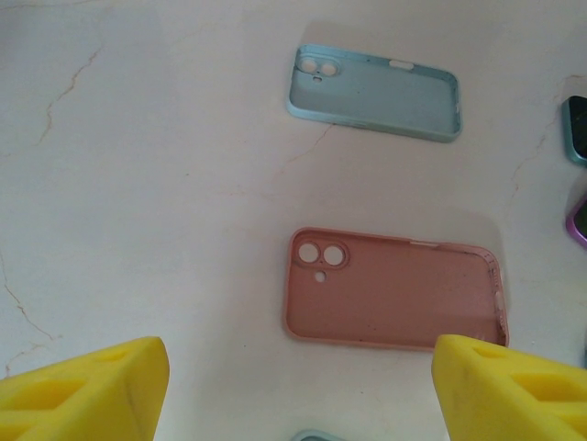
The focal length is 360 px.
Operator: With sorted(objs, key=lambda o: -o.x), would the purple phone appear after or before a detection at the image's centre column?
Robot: before
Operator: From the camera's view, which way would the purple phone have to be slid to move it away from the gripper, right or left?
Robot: right
